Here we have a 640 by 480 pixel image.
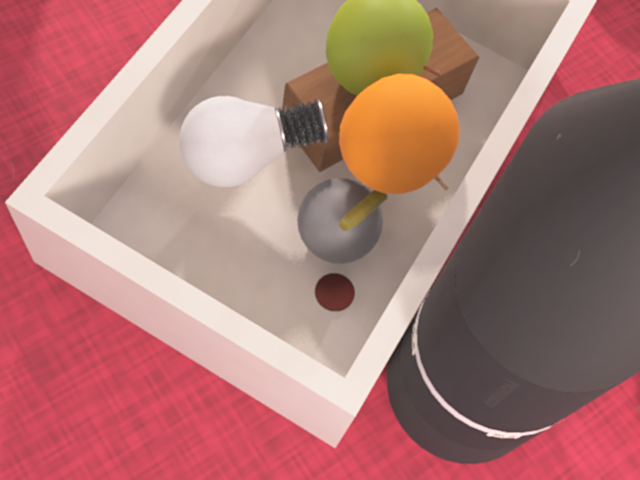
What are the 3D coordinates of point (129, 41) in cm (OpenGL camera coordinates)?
(-12.4, 12.9, -56.4)

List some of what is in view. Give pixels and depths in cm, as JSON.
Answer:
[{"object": "plug", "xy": [362, 210], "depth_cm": 46.5}, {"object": "bulb", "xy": [244, 137], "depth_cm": 46.2}]

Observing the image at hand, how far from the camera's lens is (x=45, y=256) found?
1.547ft

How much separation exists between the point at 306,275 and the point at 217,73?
0.490ft

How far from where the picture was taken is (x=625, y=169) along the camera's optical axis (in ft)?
0.803

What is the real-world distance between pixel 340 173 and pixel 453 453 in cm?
18.3

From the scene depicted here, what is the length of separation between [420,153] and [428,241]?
0.149 ft

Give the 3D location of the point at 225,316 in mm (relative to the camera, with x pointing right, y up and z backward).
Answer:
(-45, -37, -415)

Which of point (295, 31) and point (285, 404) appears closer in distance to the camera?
point (285, 404)

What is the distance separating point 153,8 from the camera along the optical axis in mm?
577

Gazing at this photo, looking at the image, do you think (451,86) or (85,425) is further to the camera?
(451,86)

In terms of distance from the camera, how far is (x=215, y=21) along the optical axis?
51.4cm

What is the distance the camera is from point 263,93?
55.5cm

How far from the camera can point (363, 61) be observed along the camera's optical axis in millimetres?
465

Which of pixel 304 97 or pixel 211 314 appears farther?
pixel 304 97

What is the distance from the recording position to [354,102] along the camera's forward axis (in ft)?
1.483

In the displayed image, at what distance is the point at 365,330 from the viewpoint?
0.497 meters

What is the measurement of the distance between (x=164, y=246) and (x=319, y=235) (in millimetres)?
94
